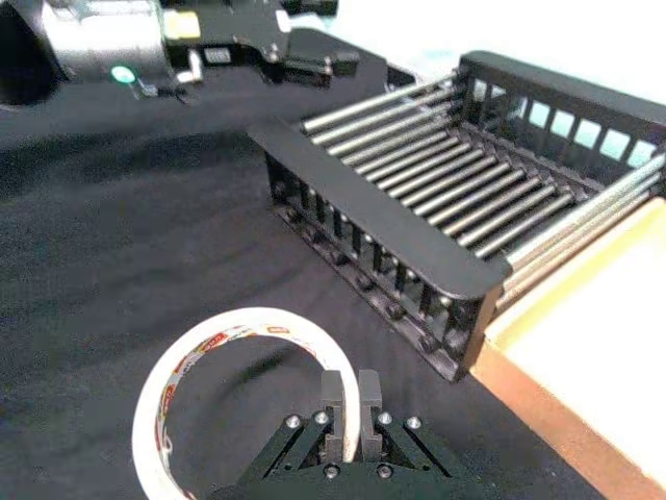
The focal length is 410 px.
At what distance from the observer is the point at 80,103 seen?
0.591 m

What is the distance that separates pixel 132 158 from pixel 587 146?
47.9cm

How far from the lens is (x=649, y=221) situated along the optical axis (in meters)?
0.303

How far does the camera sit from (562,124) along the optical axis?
41.8cm

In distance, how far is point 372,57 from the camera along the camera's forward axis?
2.143ft

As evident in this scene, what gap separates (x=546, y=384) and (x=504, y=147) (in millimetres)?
271

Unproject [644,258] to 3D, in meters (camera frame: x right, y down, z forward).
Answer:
(0.233, 0.002, 0.306)

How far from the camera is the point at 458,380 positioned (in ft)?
0.795

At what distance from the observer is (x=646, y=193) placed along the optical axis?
29.3cm

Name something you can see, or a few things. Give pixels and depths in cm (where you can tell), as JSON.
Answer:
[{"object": "white tape", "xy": [209, 360]}, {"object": "black box", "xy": [388, 209], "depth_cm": 22.5}]

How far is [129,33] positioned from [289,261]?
8.24 inches

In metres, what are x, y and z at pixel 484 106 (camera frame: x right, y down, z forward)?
(0.148, -0.148, 0.405)

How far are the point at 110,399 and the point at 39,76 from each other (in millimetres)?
256

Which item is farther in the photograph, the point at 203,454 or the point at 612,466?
the point at 203,454

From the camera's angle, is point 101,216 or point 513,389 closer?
point 513,389

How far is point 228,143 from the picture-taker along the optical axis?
474 millimetres

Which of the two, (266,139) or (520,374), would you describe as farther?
(266,139)

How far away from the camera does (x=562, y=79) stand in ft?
1.130
